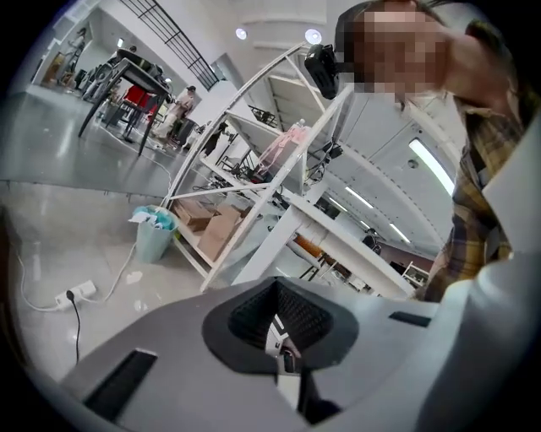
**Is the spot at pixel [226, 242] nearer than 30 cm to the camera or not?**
no

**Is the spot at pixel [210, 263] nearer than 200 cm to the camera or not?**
yes

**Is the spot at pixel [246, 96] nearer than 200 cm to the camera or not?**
no

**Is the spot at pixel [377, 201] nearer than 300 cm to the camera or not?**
no

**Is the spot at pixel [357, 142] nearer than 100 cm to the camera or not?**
no

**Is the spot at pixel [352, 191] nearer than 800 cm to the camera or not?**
yes

